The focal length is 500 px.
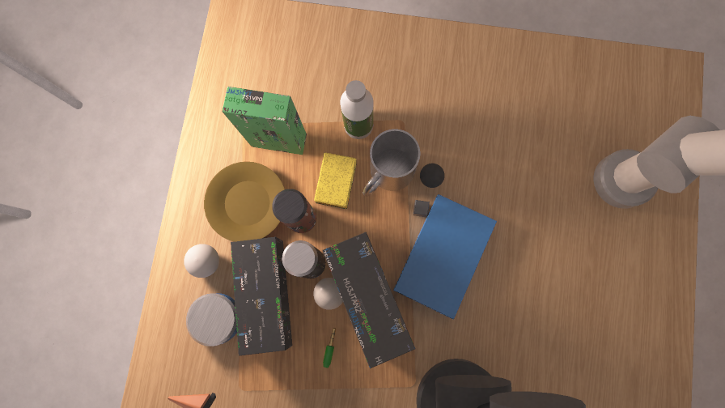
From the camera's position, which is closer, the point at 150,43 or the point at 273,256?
the point at 273,256

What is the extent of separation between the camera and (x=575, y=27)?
1621 millimetres

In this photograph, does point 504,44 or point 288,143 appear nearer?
point 288,143

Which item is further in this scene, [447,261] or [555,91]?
[555,91]

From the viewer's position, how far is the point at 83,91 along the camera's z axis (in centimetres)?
161.9

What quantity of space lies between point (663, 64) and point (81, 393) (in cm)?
168.9

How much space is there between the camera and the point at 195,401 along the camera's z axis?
0.731m

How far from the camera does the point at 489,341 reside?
831mm

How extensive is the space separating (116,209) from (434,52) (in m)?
1.139

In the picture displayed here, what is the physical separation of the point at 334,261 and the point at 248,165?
317 millimetres

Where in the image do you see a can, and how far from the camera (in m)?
[303, 260], 0.727 m

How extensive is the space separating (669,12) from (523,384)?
1.431 m

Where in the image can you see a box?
[445, 256]

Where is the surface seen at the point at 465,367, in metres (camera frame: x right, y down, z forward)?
(0.165, 0.260, 0.792)

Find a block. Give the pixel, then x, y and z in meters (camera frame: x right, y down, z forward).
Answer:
(421, 208), at (0.100, 0.008, 0.848)

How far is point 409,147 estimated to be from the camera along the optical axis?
0.842m

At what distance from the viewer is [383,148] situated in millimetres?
871

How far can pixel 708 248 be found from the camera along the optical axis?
1.489m

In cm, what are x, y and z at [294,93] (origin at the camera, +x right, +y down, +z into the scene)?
(-12.5, -20.4, 91.5)

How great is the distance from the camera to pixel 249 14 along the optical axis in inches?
37.18
